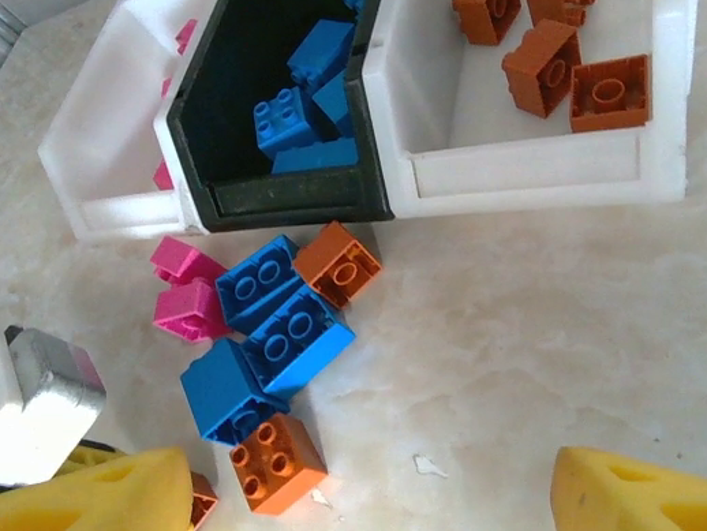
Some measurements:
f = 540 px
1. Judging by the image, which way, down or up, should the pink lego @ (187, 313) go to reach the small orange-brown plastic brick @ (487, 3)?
Up.
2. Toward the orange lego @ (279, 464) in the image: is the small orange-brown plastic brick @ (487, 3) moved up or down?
Down.
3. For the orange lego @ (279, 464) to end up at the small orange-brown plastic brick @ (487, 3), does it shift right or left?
Right.
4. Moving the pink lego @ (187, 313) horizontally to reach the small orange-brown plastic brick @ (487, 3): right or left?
Right.
